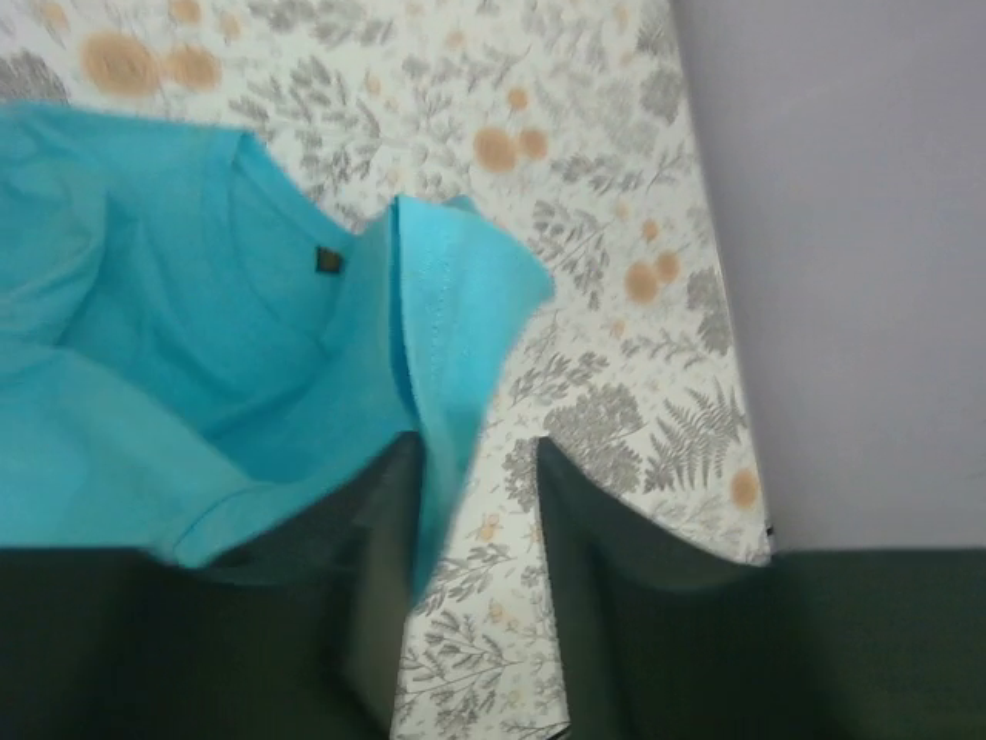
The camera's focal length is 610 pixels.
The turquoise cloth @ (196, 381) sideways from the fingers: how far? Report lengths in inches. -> 6.2in left
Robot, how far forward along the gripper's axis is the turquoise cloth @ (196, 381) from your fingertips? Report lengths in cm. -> 12.8cm
